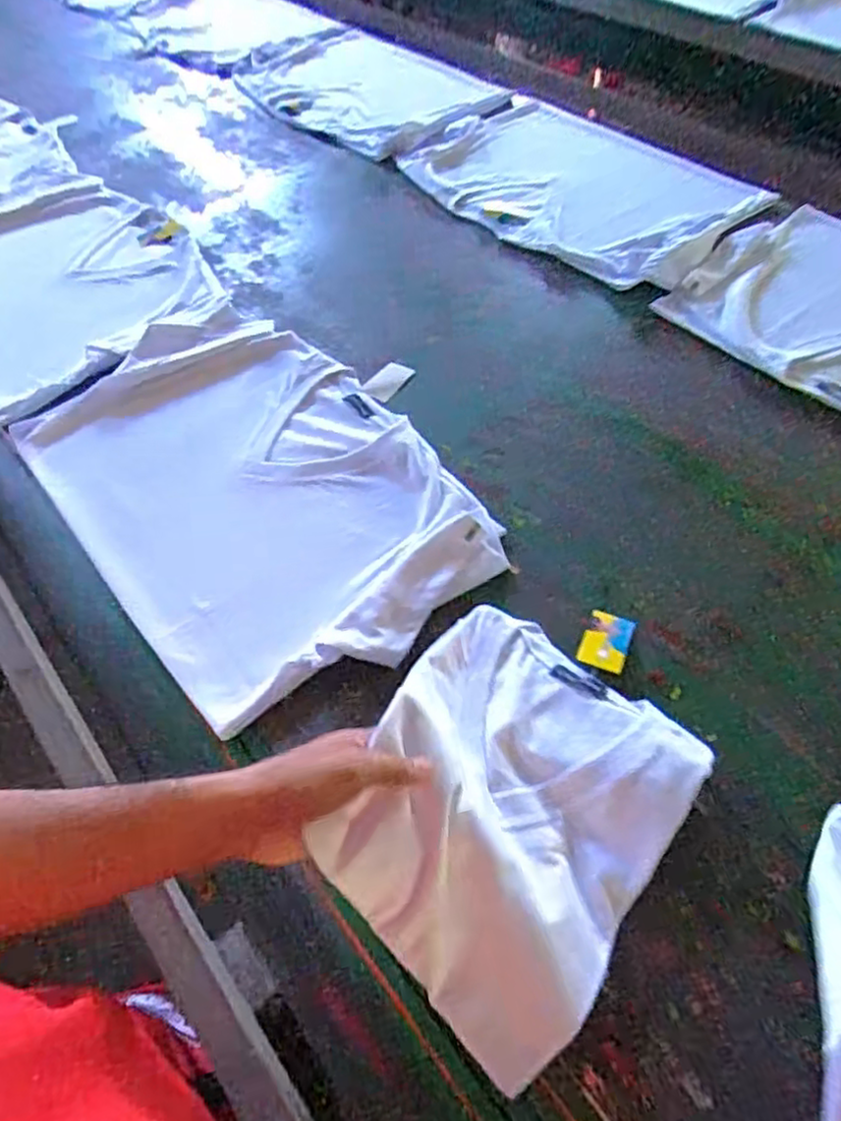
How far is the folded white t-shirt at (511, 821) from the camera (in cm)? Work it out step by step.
Endpoints: (649, 701), (440, 1018)
True size ≈ 28.4 cm
Apparent size = sqrt((649 - 440)^2 + (1018 - 701)^2) = 380 px
Focal length ≈ 700 px
Distance = focal length * true size / apparent size = 700 * 28.4 / 380 = 52.3 cm
